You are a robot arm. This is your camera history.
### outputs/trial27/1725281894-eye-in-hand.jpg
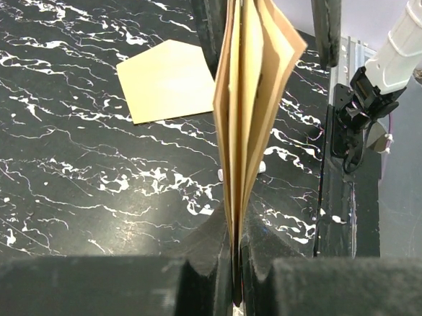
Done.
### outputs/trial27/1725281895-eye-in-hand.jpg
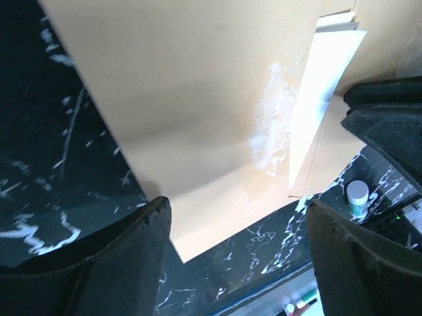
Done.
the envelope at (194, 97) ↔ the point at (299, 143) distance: 3.4in
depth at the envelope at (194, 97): 4.8in
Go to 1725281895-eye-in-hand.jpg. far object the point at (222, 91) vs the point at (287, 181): the point at (287, 181)
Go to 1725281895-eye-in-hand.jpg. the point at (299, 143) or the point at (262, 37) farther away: the point at (299, 143)
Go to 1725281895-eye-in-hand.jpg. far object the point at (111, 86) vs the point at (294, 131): the point at (294, 131)
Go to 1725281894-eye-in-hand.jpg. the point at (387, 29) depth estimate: 29.4in
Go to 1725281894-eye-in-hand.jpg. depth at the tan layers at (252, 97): 3.4in
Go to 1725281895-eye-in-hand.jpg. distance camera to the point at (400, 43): 6.1in
